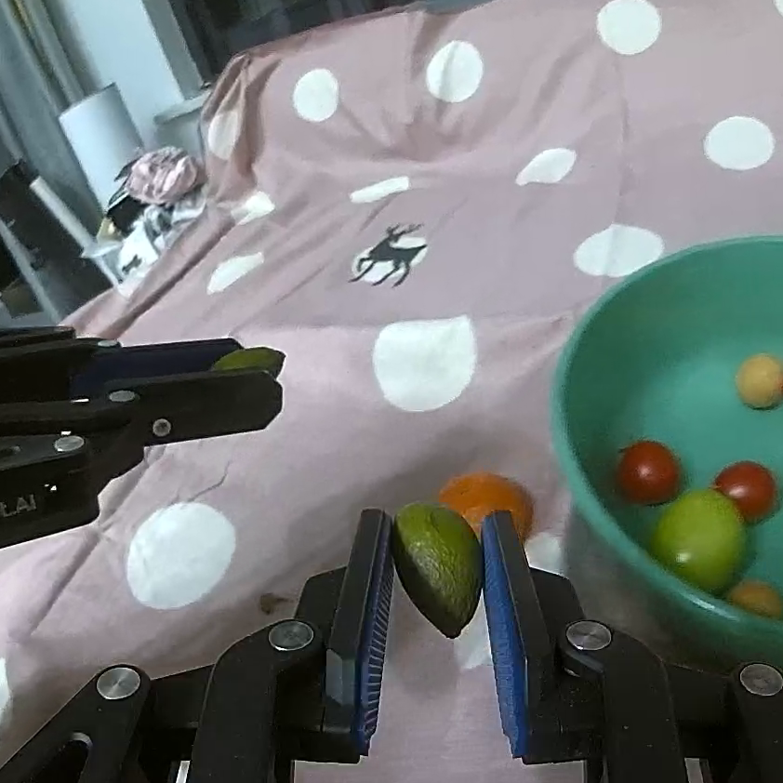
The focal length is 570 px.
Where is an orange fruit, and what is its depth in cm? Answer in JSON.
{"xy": [472, 497], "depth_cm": 23.8}
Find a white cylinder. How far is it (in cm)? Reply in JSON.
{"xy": [100, 131], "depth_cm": 104.8}
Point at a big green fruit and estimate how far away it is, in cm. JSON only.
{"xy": [699, 534], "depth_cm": 19.2}
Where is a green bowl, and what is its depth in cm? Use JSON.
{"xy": [648, 366], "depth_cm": 27.1}
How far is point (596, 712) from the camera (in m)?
0.07
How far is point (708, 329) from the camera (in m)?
0.28
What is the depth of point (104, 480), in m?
0.11
